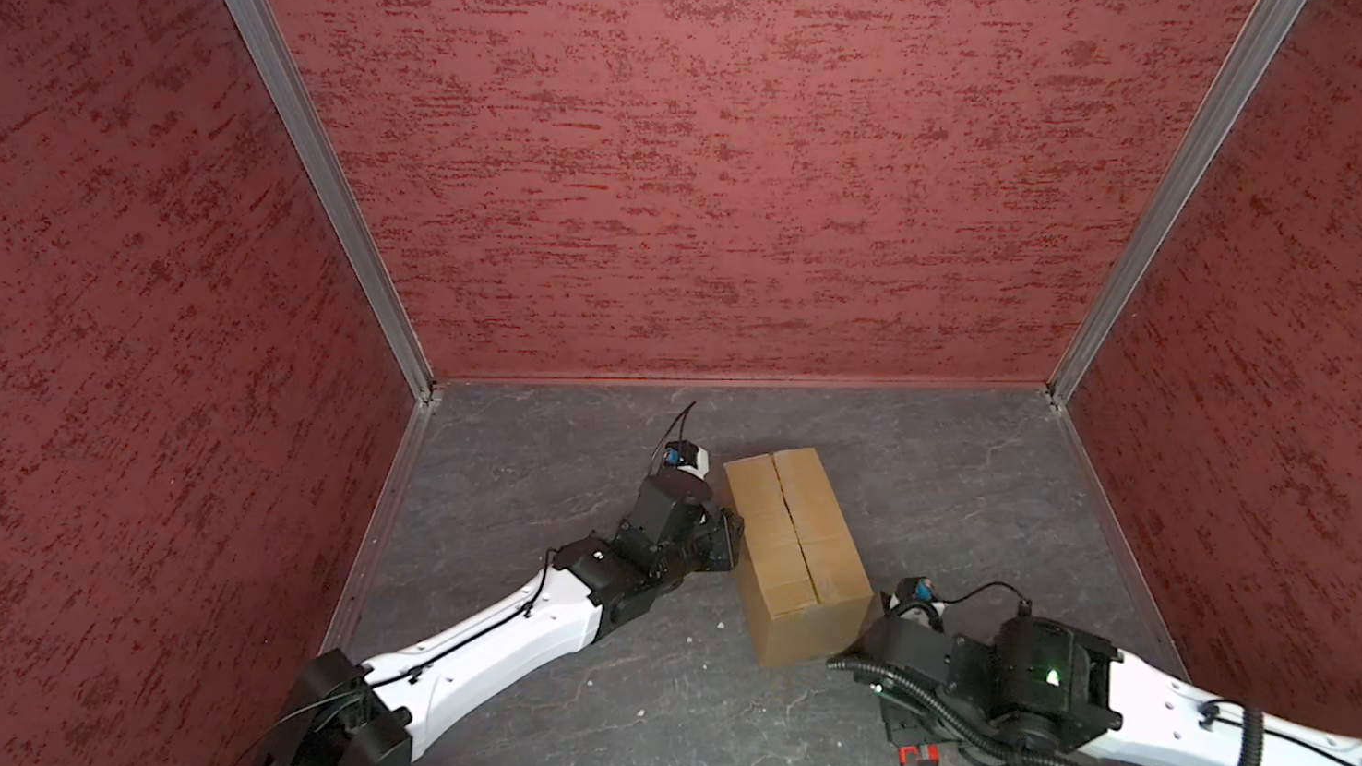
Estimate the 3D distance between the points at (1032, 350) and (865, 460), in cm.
38.6
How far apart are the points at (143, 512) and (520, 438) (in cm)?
55.2
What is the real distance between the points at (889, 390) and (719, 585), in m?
0.510
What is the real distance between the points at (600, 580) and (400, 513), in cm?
62.8
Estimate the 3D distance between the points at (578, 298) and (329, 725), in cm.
78.4
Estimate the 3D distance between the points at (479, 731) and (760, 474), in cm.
48.7
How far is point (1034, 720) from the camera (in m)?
0.440
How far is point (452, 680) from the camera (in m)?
0.464
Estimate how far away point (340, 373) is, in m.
1.009
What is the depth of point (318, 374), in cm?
94.5
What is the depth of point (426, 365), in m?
1.241
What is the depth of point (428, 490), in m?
1.085
